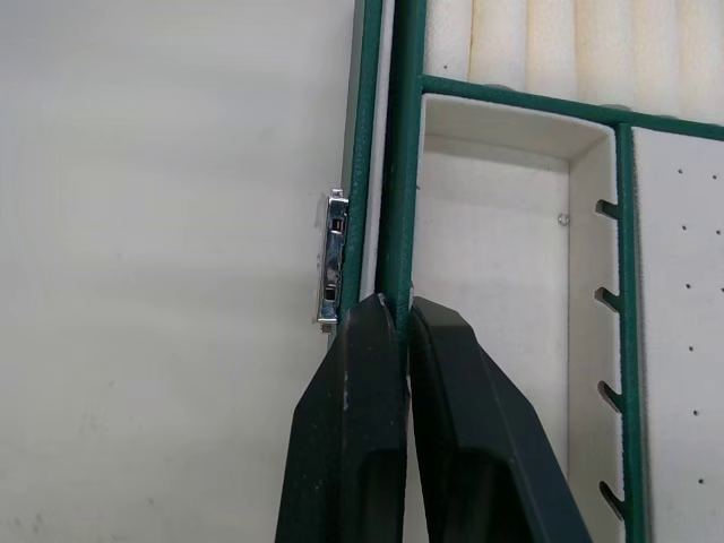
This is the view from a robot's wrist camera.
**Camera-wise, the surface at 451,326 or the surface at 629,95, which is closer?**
the surface at 451,326

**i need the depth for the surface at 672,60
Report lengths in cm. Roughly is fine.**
13 centimetres

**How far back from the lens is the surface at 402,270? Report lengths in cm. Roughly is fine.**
9 centimetres

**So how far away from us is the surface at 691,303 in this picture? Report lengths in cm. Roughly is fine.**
11 centimetres

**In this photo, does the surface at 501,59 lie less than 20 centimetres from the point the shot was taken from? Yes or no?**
yes

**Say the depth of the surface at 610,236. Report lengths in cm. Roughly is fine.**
11 centimetres

